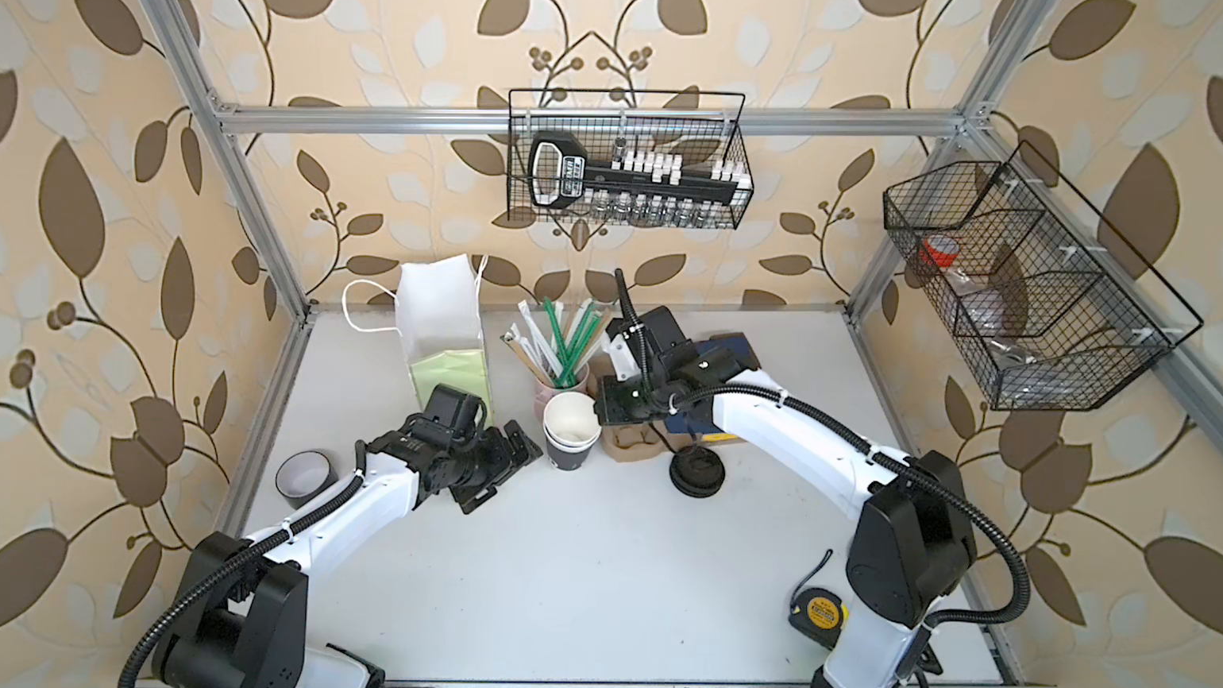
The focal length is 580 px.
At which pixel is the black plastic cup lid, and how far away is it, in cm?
(696, 471), 96.3 cm
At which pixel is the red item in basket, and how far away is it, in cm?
(939, 250), 89.0 cm
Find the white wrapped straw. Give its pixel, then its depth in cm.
(544, 344), 98.0 cm
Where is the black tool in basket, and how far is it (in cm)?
(561, 176), 86.1 cm
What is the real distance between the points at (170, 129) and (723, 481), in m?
1.011
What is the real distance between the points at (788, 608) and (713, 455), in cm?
25.1
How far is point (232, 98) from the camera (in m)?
0.928
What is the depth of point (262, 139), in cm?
98.0
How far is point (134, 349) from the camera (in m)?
0.784
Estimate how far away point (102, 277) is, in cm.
71.9
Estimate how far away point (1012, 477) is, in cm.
86.2
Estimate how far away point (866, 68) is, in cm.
88.2
